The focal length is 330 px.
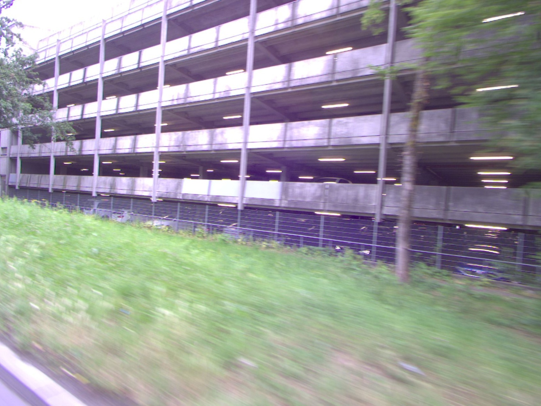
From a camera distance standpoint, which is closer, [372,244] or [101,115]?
[372,244]

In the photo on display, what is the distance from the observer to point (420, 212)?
12.8 metres

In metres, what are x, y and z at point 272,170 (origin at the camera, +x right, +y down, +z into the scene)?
(0.16, -2.59, 27.69)

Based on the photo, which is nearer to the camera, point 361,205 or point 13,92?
point 361,205

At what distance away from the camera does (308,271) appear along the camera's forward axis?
9482 mm

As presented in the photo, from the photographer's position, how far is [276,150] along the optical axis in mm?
17141

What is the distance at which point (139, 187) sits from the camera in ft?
77.1

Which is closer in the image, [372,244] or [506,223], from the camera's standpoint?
[506,223]

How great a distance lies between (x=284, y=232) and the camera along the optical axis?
1634 cm

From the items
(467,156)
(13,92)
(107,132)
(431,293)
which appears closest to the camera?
(431,293)

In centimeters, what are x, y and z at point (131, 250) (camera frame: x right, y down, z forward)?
(-251, 83, 613)

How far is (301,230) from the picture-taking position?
16067 millimetres

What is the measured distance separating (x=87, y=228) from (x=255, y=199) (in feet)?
34.4

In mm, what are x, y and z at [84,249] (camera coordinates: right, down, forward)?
(-3353, 815, 6151)

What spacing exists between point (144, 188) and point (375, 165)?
15344 mm

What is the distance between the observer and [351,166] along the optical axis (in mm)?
21010

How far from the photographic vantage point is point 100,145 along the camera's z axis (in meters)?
26.5

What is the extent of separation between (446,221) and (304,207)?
6.09 meters

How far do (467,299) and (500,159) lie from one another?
10.2 m

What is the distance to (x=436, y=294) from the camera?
8.56 meters

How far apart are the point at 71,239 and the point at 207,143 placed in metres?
13.8

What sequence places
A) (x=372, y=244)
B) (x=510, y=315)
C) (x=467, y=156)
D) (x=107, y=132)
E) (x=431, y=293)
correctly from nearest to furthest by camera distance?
(x=510, y=315), (x=431, y=293), (x=372, y=244), (x=467, y=156), (x=107, y=132)

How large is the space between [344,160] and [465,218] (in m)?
8.86
